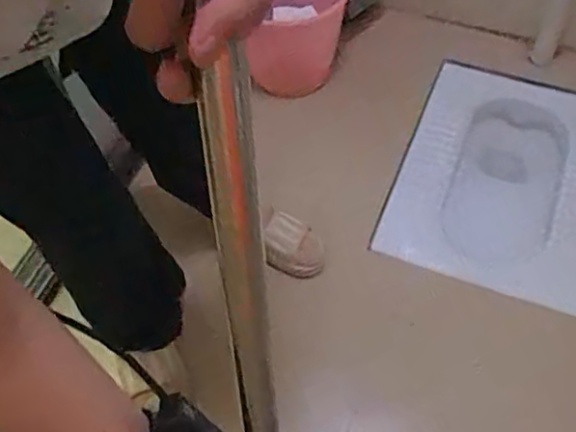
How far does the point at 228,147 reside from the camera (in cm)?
29.1

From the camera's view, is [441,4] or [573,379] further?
[441,4]

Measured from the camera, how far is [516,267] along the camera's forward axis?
1.30 metres

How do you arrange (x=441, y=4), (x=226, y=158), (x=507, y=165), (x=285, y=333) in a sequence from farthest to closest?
(x=441, y=4)
(x=507, y=165)
(x=285, y=333)
(x=226, y=158)

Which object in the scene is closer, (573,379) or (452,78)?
(573,379)

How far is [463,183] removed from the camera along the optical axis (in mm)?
1469

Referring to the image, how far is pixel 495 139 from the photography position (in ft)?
5.02

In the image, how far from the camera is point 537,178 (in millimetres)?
1435

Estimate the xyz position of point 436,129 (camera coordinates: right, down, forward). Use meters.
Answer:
(0.354, -0.206, 1.512)

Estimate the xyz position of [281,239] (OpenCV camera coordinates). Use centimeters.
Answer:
(-1.3, 4.6, 124.6)

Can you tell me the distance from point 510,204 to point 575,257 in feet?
0.65

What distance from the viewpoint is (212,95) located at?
272 mm

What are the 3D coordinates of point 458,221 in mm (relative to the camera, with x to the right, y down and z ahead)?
(375, 11, 1397)

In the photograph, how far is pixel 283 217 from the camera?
1.26m

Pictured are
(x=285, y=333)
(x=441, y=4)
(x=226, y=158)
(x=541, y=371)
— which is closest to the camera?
(x=226, y=158)

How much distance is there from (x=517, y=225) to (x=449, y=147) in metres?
0.25

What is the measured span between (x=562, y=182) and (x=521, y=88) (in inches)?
11.88

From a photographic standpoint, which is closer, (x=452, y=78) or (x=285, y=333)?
(x=285, y=333)

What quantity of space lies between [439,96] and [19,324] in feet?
4.48

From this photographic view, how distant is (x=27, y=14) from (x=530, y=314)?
4.137ft

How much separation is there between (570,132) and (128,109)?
0.99 metres

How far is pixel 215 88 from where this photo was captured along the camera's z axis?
0.27 metres

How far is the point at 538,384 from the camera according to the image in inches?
51.41
